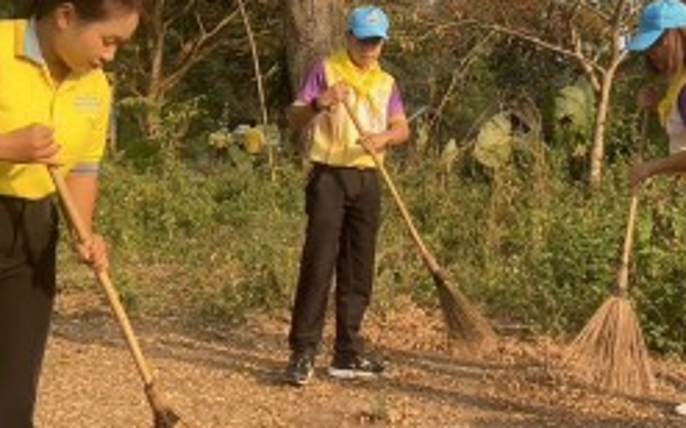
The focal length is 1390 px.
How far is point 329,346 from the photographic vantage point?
7.20 m

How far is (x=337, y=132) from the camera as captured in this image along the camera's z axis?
6.17m

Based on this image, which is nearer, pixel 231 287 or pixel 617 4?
pixel 231 287

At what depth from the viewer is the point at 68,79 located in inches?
137

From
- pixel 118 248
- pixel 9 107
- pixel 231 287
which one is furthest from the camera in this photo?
pixel 118 248

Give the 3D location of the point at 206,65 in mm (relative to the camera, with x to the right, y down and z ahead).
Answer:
(-1929, -2106, 19545)

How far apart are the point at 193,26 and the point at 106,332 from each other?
36.9 feet

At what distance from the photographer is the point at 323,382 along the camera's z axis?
640 centimetres

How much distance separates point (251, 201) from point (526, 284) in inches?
165

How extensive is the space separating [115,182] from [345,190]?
5.77 meters

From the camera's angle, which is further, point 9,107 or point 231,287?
point 231,287

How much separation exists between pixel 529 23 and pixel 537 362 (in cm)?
840

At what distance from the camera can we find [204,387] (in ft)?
20.7

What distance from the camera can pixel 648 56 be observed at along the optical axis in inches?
219

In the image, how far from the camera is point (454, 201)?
10.1 metres

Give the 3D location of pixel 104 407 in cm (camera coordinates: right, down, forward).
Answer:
(-100, 81, 590)

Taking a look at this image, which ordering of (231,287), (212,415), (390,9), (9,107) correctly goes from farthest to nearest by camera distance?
(390,9) > (231,287) > (212,415) > (9,107)

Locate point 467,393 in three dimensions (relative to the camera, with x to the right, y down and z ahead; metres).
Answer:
(0.55, 0.79, 6.19)

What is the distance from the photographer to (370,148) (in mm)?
6120

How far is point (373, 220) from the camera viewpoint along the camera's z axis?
6.36m

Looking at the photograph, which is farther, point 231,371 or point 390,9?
point 390,9

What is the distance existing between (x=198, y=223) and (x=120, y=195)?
74 centimetres

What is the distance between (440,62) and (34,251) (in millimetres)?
12654
